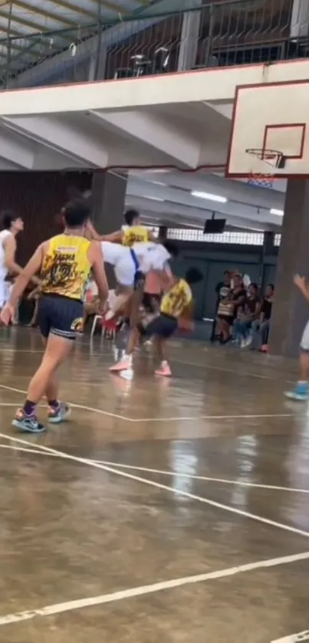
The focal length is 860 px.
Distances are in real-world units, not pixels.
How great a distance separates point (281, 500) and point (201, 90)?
958 cm

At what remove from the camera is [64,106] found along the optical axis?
15094 millimetres

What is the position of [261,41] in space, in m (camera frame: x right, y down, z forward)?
(1.85, -4.87, 14.91)

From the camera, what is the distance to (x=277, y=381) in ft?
38.1

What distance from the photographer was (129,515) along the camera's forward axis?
4.16 metres

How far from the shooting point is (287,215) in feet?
55.1

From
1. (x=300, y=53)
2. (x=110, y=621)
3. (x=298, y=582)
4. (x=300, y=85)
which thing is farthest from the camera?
(x=300, y=53)

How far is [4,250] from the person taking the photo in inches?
425

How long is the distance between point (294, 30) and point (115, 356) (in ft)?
27.3

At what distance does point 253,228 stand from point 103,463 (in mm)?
26286

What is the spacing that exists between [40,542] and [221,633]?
103cm

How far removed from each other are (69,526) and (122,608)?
0.96 metres

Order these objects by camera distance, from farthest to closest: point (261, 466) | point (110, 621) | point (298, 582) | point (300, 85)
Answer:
point (300, 85) > point (261, 466) > point (298, 582) > point (110, 621)

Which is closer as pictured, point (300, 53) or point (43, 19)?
point (300, 53)

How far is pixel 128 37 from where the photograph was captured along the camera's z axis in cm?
1998

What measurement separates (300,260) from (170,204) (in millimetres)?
12133

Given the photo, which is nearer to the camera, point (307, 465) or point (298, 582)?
point (298, 582)

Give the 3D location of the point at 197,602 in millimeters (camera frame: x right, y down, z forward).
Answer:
(155, 1017, 3096)

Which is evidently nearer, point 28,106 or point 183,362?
point 183,362

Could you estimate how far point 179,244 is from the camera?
3444 centimetres

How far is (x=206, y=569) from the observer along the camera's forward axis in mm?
3484

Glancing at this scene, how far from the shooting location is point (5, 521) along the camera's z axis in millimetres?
3852

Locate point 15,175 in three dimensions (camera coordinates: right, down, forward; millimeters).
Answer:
(-3369, -3555, 20797)
